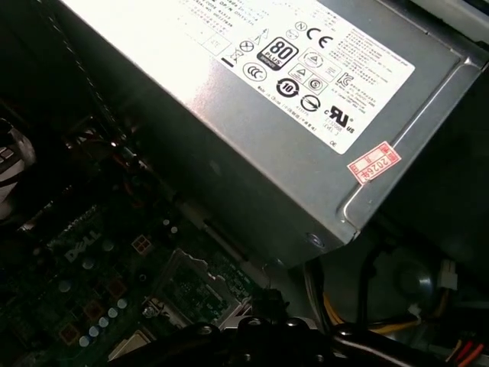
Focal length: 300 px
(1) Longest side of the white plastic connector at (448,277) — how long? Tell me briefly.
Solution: 2.0 centimetres, roughly.
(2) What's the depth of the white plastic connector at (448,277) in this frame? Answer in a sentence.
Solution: The white plastic connector at (448,277) sits about 21.1 centimetres away.
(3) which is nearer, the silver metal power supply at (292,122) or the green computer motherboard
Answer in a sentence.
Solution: I'd say the silver metal power supply.
